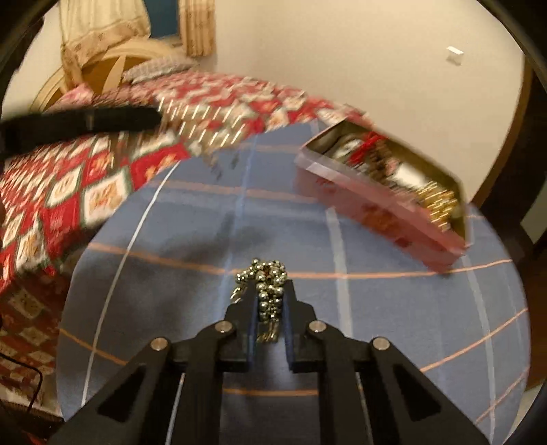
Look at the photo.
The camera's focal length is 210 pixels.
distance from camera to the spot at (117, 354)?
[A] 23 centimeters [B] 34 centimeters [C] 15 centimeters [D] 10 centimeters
[D]
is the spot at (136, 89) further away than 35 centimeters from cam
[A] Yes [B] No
[A]
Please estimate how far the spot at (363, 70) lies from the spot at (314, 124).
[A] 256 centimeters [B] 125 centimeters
[B]
